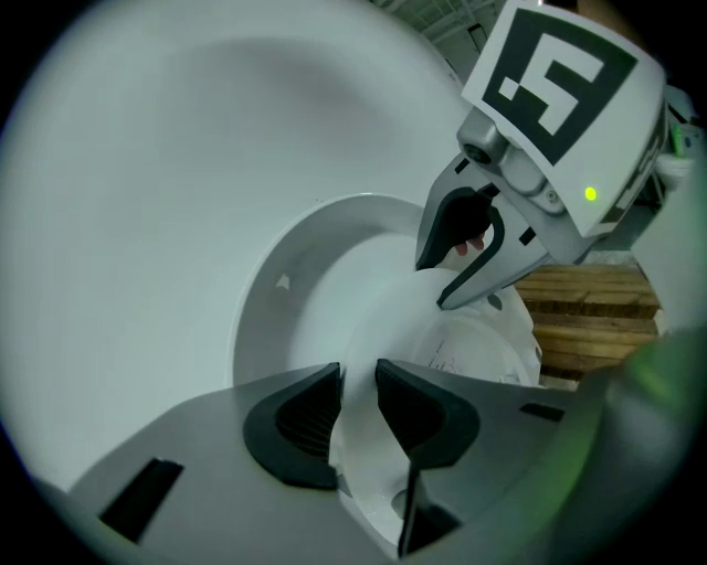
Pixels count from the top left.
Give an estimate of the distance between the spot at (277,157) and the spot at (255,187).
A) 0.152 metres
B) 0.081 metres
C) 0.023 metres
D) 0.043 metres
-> D) 0.043 metres
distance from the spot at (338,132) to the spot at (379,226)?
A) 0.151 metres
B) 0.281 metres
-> A) 0.151 metres
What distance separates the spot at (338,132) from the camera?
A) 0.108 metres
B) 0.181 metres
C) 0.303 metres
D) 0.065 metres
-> B) 0.181 metres
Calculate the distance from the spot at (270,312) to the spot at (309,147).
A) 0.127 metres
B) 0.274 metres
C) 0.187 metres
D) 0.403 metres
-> C) 0.187 metres
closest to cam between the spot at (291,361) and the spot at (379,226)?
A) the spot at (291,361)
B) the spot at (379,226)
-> A) the spot at (291,361)
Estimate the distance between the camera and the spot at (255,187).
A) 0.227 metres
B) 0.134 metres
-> B) 0.134 metres
